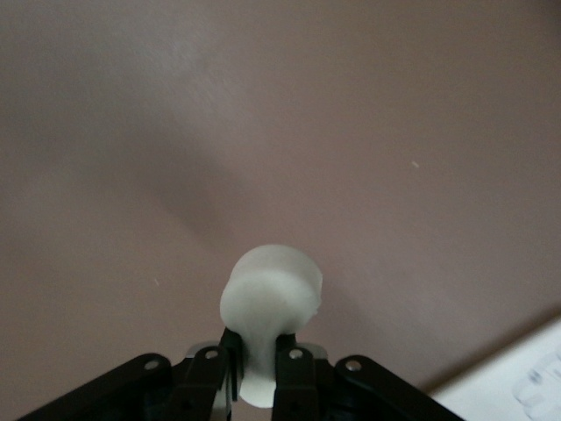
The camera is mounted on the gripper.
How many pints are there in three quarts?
Six pints
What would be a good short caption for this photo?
Gripper holding a rounded white object
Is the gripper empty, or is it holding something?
Holding something
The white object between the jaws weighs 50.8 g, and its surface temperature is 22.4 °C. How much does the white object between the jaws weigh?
The white object between the jaws weighs 50.8 g.
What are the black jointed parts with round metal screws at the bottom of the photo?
The gripper's fingers
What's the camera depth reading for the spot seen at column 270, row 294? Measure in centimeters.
Approx. 13.0 centimeters
